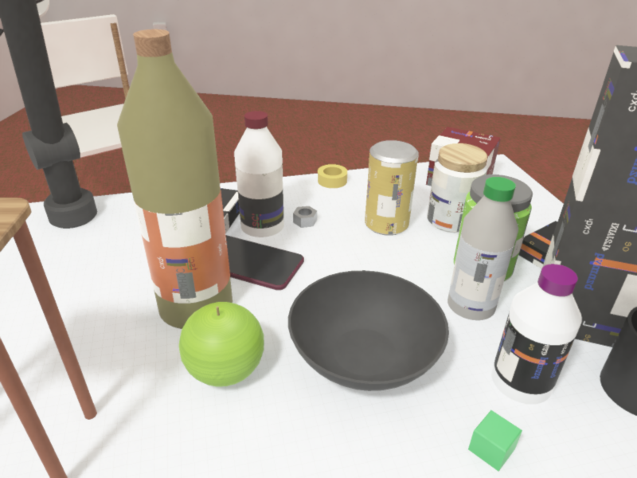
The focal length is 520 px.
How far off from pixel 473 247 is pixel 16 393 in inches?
17.17

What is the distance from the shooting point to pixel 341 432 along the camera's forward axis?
481mm

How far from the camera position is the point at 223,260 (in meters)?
0.57

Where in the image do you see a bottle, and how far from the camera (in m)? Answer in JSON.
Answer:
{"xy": [484, 252], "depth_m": 0.551}

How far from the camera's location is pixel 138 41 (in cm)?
43.6

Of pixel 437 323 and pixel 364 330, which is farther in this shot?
pixel 364 330

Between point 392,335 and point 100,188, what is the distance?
2480mm

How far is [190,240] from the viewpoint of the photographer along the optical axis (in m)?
0.52

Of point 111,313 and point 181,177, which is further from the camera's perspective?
point 111,313

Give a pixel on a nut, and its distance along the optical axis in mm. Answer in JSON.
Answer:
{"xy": [305, 217], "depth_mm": 753}

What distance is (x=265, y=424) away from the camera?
487 millimetres

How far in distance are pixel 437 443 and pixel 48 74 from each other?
1.986 feet

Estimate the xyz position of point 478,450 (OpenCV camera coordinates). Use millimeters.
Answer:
(141, 187, 457)

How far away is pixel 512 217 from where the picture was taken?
21.33 inches

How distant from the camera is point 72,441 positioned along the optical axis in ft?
1.54

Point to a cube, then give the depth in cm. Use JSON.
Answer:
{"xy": [494, 440], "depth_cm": 44.1}

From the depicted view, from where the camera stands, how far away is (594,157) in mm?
468

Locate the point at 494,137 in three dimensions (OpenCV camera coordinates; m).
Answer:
(0.290, -0.167, 0.850)

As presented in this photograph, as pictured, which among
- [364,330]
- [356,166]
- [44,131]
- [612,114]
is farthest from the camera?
[356,166]

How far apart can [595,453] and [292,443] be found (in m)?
0.27
